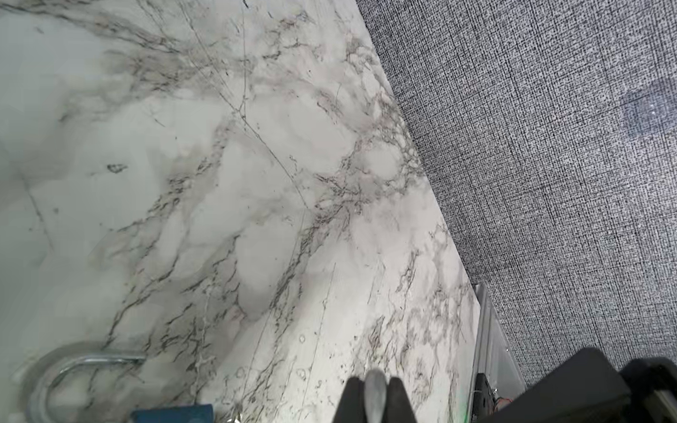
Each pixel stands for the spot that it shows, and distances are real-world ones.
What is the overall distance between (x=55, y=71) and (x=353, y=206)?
0.782 ft

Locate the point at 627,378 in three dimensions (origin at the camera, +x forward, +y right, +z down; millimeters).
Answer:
(118, 119, 64)

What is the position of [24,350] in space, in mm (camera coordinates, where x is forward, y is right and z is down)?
(137, -121, 50)

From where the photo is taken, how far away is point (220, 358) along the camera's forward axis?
0.192m

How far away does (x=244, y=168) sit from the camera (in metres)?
0.245

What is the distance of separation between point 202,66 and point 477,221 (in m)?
0.543

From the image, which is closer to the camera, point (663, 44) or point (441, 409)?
point (441, 409)

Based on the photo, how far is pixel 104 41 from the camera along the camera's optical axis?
194 millimetres

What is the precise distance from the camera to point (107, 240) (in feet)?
0.550

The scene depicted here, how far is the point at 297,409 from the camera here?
0.221 meters

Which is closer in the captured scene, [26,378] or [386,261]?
[26,378]

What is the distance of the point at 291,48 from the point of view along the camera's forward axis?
13.20 inches

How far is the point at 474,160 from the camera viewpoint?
1.888 feet

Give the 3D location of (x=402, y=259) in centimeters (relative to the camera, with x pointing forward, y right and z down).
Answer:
(40.1, 8.4, 5.7)

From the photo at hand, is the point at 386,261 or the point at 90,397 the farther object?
the point at 386,261

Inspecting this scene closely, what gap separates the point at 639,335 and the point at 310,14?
76.5 cm

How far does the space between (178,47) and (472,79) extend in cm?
46.7

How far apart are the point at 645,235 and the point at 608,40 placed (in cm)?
30.6

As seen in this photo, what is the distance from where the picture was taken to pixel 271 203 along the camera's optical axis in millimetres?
256

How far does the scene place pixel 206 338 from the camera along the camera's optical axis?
0.623 ft

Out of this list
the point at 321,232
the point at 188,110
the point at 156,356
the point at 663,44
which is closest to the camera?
the point at 156,356

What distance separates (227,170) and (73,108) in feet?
0.272

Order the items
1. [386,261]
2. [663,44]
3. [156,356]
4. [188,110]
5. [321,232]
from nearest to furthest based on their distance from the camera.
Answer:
1. [156,356]
2. [188,110]
3. [321,232]
4. [386,261]
5. [663,44]
